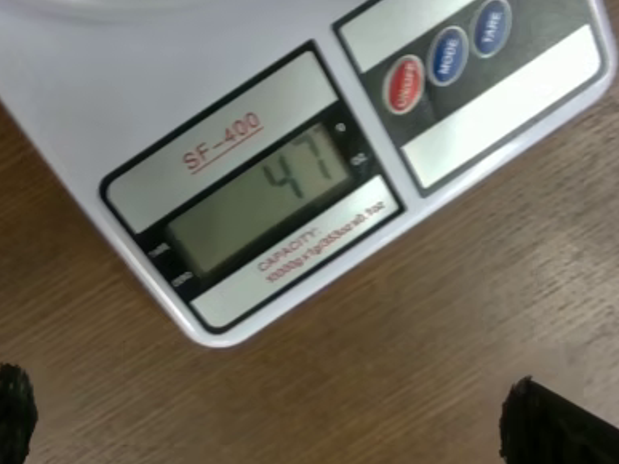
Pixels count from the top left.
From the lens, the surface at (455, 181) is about 0.156 m away.
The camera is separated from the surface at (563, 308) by 0.190 m.
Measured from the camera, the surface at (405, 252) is 0.174 m away.
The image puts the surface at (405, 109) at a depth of 0.145 m.
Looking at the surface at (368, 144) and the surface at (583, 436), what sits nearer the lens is the surface at (583, 436).
